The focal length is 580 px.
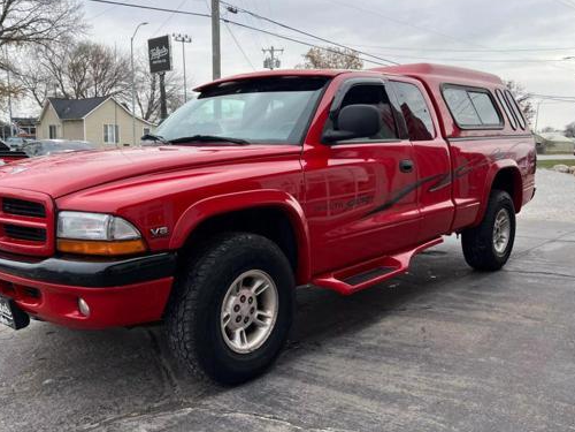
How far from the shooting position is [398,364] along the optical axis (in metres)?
3.56

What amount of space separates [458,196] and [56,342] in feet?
11.6

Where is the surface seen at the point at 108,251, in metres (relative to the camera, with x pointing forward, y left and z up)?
(2.64, 0.83, -0.16)

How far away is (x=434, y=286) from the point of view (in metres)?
5.51

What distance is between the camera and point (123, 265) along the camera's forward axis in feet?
8.65

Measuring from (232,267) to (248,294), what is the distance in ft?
0.88

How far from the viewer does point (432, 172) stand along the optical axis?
15.7 feet

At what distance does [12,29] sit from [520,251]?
119 ft

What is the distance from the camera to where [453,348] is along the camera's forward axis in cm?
384

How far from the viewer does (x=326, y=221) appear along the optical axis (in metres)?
3.68

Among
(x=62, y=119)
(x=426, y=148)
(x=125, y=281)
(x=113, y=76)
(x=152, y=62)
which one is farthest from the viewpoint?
(x=113, y=76)

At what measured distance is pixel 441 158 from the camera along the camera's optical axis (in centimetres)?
488

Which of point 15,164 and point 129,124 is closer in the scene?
point 15,164

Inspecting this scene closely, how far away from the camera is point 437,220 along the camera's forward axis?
4.89 meters

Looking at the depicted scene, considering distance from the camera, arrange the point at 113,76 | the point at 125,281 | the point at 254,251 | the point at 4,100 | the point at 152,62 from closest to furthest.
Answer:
the point at 125,281, the point at 254,251, the point at 152,62, the point at 4,100, the point at 113,76

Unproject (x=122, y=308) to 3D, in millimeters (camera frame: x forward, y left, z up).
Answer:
(2691, 780, -435)

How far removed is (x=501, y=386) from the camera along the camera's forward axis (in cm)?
326

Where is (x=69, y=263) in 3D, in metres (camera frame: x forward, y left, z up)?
(2.63, 1.01, -0.22)

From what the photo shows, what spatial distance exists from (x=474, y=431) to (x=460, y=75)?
3922mm

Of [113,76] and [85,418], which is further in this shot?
[113,76]

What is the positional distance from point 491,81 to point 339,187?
134 inches

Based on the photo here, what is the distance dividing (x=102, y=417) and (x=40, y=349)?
3.69ft
